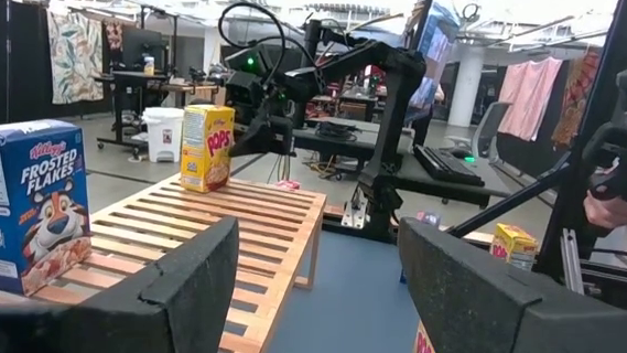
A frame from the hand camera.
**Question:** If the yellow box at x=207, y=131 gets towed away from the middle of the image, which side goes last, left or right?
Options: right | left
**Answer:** right

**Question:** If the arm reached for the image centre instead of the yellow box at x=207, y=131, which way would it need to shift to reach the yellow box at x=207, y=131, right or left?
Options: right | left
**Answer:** left

